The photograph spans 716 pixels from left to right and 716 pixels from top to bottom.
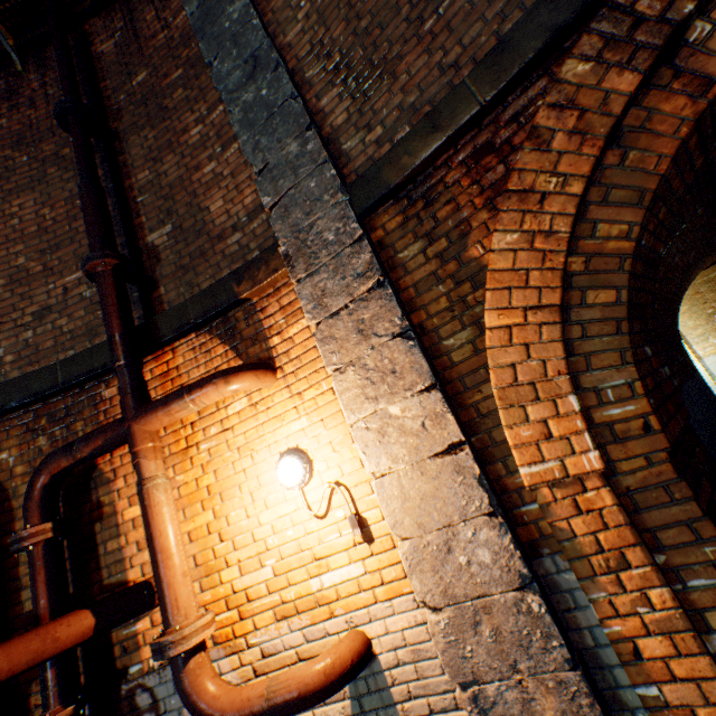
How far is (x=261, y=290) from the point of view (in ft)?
10.1

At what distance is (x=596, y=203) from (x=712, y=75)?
659 mm

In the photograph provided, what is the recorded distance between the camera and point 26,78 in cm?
472

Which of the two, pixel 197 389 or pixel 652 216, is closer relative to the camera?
pixel 652 216

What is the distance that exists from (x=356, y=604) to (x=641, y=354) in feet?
7.80

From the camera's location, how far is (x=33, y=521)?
107 inches

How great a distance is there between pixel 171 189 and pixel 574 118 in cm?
363

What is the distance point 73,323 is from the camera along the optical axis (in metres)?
3.57

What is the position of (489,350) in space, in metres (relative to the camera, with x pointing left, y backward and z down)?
(-0.77, -2.09, -0.04)

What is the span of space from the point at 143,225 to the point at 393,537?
3812 millimetres

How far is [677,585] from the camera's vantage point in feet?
5.74

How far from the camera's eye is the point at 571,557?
185 cm

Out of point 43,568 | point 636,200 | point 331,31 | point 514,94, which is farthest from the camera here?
point 331,31

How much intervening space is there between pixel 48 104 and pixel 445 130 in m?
5.25

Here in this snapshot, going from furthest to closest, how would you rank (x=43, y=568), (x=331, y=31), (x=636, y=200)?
(x=331, y=31), (x=43, y=568), (x=636, y=200)

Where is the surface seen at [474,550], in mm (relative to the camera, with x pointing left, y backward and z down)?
(-652, -1996, 1076)

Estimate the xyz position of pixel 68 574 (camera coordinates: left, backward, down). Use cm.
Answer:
(234, -289, 175)

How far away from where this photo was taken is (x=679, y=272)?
7957 mm

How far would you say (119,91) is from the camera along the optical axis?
4.32 metres

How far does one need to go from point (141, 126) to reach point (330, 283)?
3.41 metres

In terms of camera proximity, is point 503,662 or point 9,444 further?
point 9,444

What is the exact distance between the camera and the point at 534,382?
77.7 inches

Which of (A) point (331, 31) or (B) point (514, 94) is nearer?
(B) point (514, 94)
